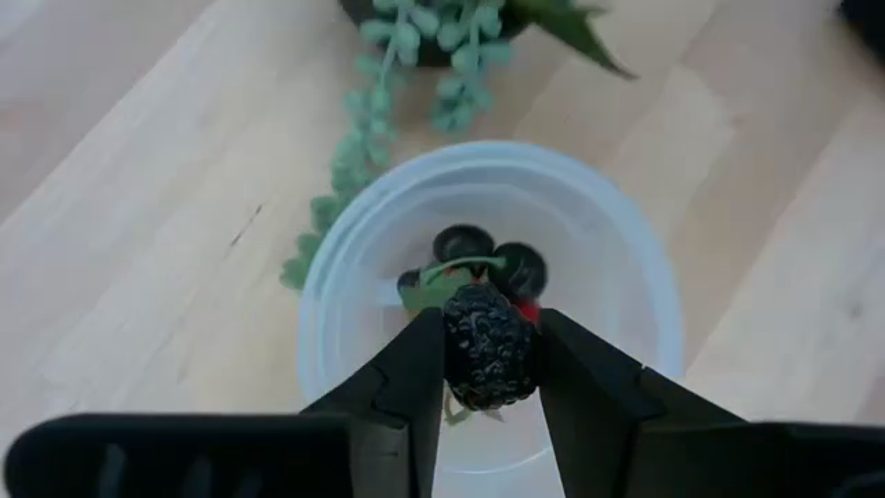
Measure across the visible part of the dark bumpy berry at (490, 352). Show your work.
Physical span ≈ 2.8 cm
Edges: (488, 284), (493, 409)
Apparent span = √((493 − 488)² + (409 − 284)²) = 125 px
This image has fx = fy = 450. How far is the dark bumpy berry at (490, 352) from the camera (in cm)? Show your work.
Depth = focal length × physical span / apparent span = 450 × 2.8 / 125 = 10.1 cm
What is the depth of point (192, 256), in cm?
19.3
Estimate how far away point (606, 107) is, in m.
0.224
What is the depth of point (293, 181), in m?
0.201
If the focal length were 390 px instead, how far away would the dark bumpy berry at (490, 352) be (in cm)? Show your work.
Depth = focal length × physical span / apparent span = 390 × 2.8 / 125 = 8.7 cm
